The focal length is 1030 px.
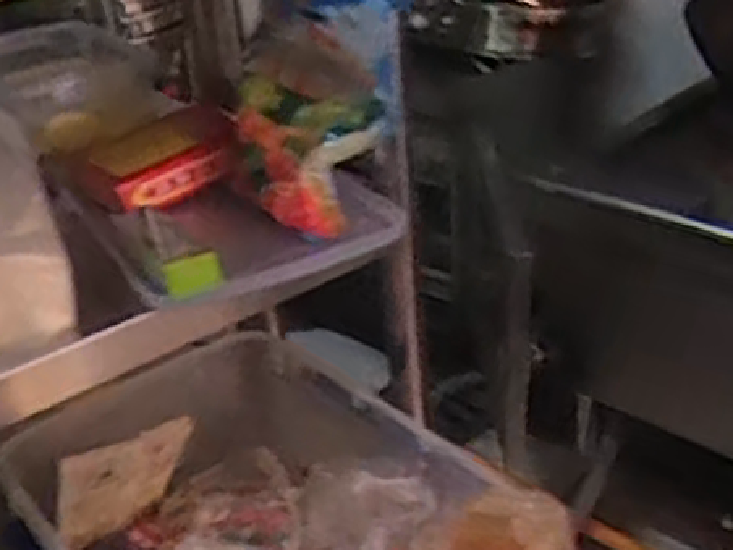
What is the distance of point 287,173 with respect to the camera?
826 millimetres

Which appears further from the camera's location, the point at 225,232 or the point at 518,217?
the point at 518,217

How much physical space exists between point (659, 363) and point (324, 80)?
37.49 inches

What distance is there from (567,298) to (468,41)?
0.715 metres

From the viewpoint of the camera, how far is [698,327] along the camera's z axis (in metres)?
1.505

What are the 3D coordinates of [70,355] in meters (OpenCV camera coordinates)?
(-0.227, 0.061, 0.782)

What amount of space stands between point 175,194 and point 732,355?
93.9 centimetres

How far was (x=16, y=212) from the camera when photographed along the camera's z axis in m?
0.686

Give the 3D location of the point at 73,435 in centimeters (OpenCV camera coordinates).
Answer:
(-26.6, 14.6, 92.7)

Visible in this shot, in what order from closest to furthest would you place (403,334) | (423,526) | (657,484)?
1. (423,526)
2. (403,334)
3. (657,484)

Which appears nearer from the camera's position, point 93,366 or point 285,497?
point 93,366

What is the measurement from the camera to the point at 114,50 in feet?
3.930

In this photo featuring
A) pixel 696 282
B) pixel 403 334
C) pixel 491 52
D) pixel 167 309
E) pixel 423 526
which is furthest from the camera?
pixel 491 52

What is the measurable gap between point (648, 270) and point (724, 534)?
1.627 feet

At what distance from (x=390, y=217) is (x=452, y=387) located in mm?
1644

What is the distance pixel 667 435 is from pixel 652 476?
0.121m

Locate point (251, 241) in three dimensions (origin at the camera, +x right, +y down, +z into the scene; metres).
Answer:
(-0.102, -0.029, 0.908)

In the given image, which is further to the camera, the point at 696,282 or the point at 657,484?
the point at 657,484

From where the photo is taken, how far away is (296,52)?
32.07 inches

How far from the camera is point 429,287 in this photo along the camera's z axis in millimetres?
2294

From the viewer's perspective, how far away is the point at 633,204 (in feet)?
5.085

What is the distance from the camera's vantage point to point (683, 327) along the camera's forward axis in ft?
4.992

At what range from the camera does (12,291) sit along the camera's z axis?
28.16 inches
